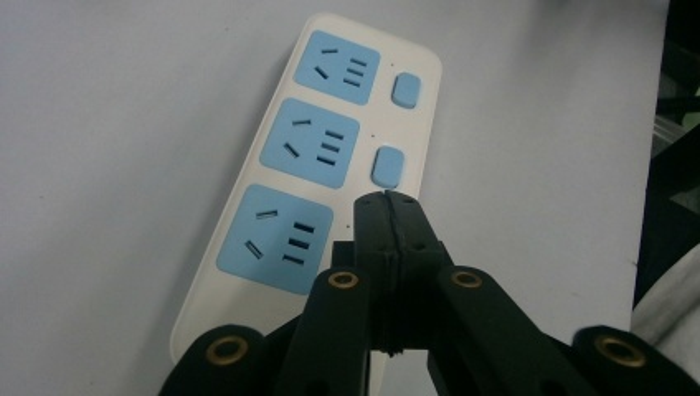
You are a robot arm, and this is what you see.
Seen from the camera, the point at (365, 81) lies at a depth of 16.4 centimeters.
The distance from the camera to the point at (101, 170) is 15.6 centimeters.
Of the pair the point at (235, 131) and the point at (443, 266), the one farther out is the point at (235, 131).
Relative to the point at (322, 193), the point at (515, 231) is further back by 4.5 centimeters.
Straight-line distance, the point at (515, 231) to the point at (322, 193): 10.8 centimeters.
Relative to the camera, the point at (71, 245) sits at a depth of 14.3 centimeters.
